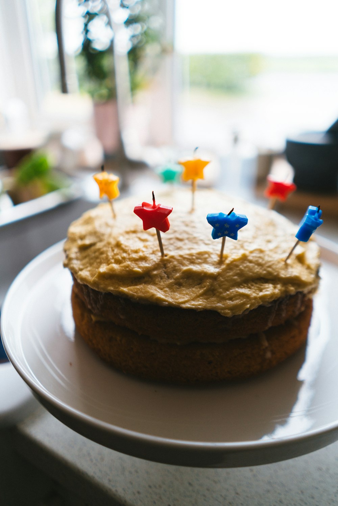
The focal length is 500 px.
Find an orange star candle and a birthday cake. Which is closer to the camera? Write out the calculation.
Orange star candle: pixel (193, 173), depth ≈ 45.4 cm
Birthday cake: pixel (190, 290), depth ≈ 38.2 cm
Comparison: 38.2 < 45.4
Closer: birthday cake
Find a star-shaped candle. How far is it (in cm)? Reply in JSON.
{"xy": [154, 218], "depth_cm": 36.8}
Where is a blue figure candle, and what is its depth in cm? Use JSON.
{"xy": [307, 226], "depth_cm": 37.7}
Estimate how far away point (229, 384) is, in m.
0.396
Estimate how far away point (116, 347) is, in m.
0.404
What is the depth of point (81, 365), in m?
0.406
